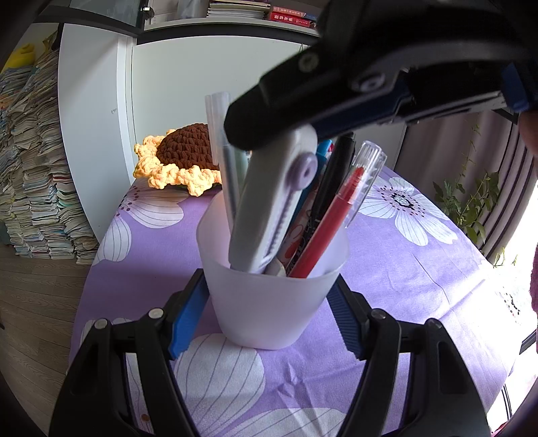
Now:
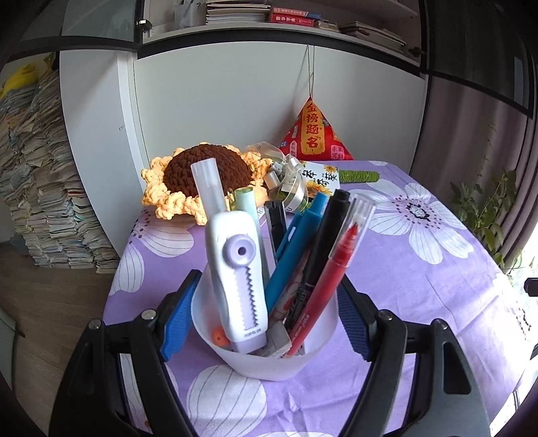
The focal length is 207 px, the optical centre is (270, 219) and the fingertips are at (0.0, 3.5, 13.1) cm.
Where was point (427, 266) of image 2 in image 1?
[414, 246]
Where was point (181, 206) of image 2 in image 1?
[174, 176]
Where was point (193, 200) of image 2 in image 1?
[187, 171]
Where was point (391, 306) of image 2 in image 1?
[383, 278]
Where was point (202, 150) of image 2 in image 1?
[197, 127]
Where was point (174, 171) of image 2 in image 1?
[168, 146]
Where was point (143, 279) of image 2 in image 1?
[130, 248]
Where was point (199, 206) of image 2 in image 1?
[193, 175]
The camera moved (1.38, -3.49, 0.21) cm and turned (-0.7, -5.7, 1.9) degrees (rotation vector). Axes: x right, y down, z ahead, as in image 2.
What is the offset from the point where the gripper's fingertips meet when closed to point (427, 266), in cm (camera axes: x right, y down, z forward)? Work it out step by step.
Same point in image 1: (414, 246)
Lens distortion: too large to triangulate
Depth by eye ≈ 21.5 cm
Right of the camera ≈ 21.3 cm
Down from the camera ≈ 6.3 cm
Offset = (right, down, depth) - fingertips = (21.3, 6.3, 21.5) - (0.0, 3.5, 13.1) = (21.3, 2.8, 8.4) cm
Is that point where the fingertips would close? no
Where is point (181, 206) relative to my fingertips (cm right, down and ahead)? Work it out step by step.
Same point in image 1: (174, 176)
Lens distortion: too large to triangulate
Depth by eye ≈ 23.0 cm
Right of the camera ≈ -10.7 cm
Down from the camera ≈ -1.6 cm
Offset = (right, down, depth) - fingertips = (-10.7, -1.6, 23.0) - (0.0, 3.5, 13.1) = (-10.7, -5.1, 9.9) cm
Is that point where the fingertips would close? no
